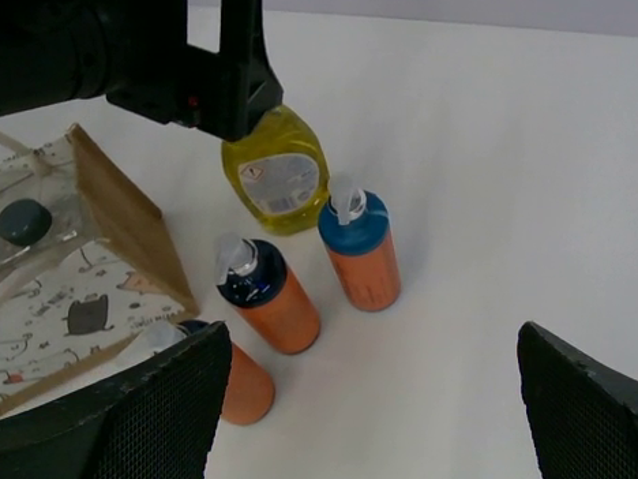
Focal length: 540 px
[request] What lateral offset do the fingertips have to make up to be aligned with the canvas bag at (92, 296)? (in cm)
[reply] Looks like 25.0 centimetres to the left.
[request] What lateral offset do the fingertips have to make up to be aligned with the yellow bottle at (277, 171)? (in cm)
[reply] Looks like 9.2 centimetres to the left.
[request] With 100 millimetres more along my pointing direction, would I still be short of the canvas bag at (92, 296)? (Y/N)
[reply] Y
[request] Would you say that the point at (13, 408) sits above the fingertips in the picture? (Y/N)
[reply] N.
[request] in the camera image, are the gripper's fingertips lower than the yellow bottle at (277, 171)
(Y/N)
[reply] Y.
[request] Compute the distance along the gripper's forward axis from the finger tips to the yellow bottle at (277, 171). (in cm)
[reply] Roughly 29.1 centimetres ahead of the tips.
